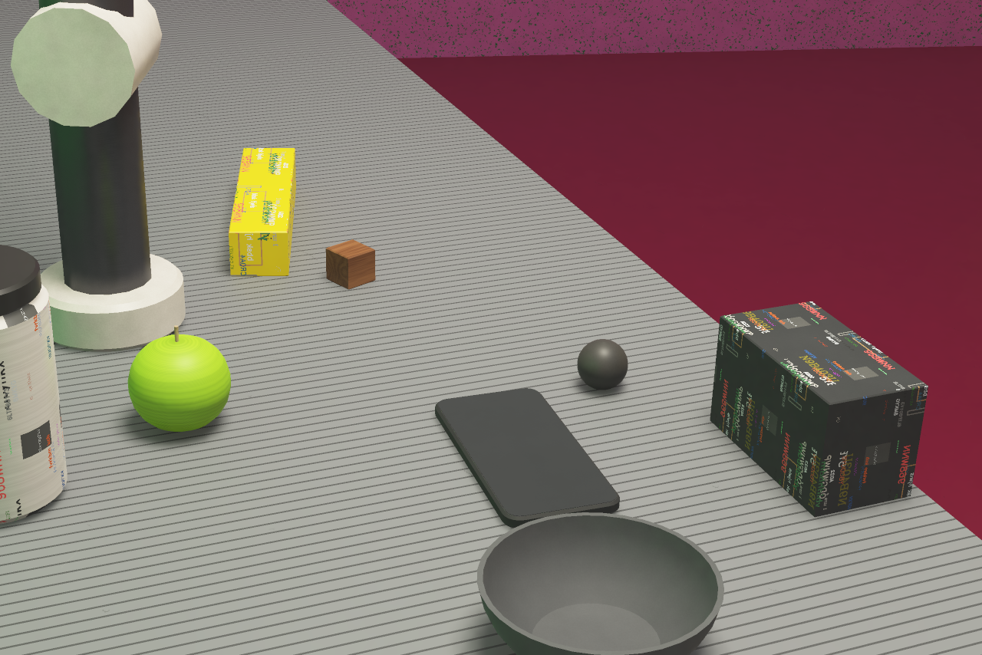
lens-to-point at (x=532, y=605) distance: 84 centimeters
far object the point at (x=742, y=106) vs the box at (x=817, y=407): the point at (x=742, y=106)
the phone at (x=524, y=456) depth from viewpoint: 98 centimeters
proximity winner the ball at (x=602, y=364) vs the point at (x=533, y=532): the point at (x=533, y=532)
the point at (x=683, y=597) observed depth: 83 centimeters
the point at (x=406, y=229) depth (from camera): 132 centimeters
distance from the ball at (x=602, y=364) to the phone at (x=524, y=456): 11 centimeters
